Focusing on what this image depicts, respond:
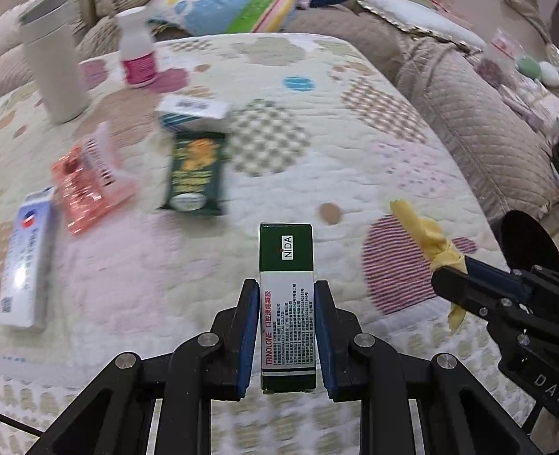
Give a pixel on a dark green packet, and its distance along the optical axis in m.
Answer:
(198, 173), 0.213 m

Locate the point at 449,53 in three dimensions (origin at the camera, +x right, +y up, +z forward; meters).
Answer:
(0.745, 0.764, 0.850)

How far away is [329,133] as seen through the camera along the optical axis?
0.907ft

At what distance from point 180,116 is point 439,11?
1654mm

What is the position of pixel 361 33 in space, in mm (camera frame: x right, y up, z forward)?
(319, 760, 846)

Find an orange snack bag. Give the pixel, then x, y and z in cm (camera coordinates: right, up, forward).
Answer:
[89,182], at (-16.0, 3.7, 18.8)

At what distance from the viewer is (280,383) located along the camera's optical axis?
0.331 ft

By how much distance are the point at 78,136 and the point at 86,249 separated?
15.4 cm

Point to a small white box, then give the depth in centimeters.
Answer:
(193,111), 22.8 centimeters

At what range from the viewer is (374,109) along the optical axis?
1.037 feet

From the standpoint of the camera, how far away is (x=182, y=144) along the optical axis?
23.0cm

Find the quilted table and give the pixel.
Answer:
(333, 147)

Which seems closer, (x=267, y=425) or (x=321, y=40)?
(x=267, y=425)

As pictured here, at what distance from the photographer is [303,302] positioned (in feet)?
0.354

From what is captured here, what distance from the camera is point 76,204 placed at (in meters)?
0.185

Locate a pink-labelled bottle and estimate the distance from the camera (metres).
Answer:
[138,49], 0.250 metres

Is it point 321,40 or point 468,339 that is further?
point 321,40

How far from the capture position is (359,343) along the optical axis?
0.076 meters

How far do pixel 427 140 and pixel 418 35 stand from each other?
1.080 meters

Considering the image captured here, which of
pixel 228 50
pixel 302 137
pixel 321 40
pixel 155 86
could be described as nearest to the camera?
pixel 302 137

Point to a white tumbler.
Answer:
[53,62]

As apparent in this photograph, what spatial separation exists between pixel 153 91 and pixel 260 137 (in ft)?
0.540

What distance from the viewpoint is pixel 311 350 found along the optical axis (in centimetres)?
10.4
